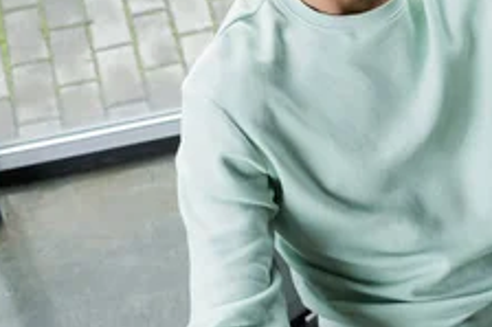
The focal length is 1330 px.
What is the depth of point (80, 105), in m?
3.137
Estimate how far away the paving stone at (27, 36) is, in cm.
312.7
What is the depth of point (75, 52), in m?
3.137
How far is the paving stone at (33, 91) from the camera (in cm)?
312.9
